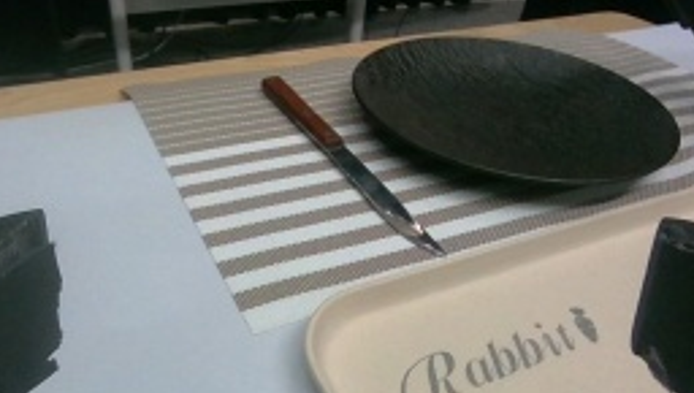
Prompt: What's the straight distance from the spot at column 107, row 31 over to the grey-and-white striped woven placemat seen at column 286, row 177 in mm? Tell me briefly.
Response: Looks like 1891 mm.

Prompt: What's the straight distance from the spot at column 529, row 98 over to the pointed steel blade seen at column 353, row 161 in mm? Tell me briefly.
Response: Looks like 161 mm.

Prompt: What's the straight distance from the spot at column 435, row 332 over to the spot at column 23, row 4 in mm? Tell me briefly.
Response: Looks like 1615 mm.

Prompt: What's the straight distance from the spot at column 557, row 237 over to the spot at column 4, row 145 in mm? Tell me briefly.
Response: Looks like 319 mm.

